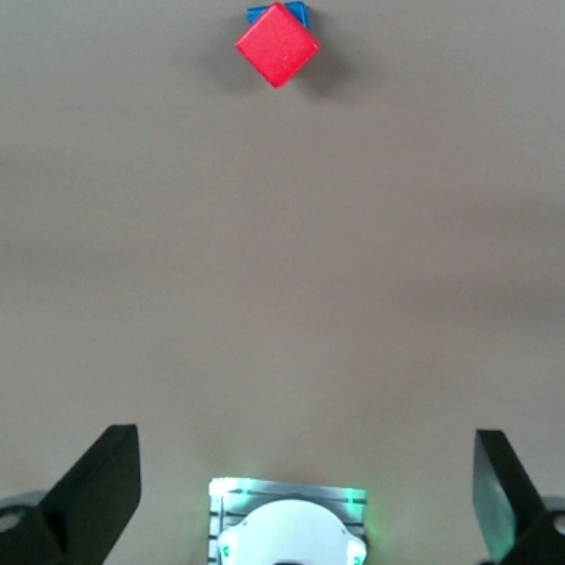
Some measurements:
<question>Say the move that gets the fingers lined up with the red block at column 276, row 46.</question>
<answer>4.5 centimeters left, then 17.6 centimeters up</answer>
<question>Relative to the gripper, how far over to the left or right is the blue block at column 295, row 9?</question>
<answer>3.3 centimeters left</answer>
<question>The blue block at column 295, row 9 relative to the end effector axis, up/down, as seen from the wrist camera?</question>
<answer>21.4 centimeters up</answer>
